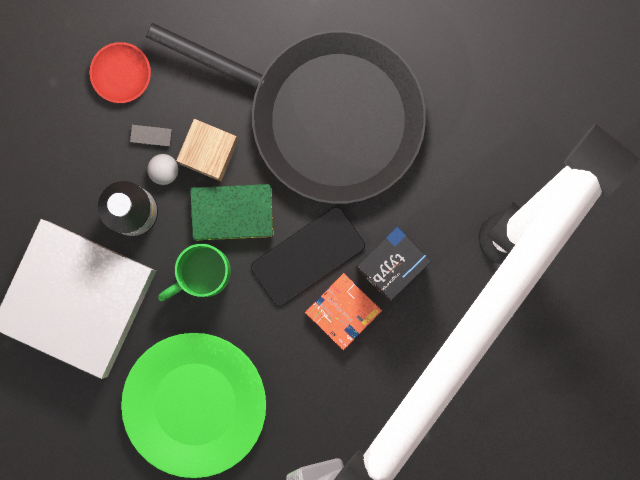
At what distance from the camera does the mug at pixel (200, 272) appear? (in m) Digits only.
2.40
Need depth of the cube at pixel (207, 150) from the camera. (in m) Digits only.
2.35
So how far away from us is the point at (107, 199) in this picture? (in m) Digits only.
2.27
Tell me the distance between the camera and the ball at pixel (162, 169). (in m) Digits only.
2.37
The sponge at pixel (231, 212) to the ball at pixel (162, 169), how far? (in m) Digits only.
0.11
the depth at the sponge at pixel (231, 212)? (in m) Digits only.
2.38
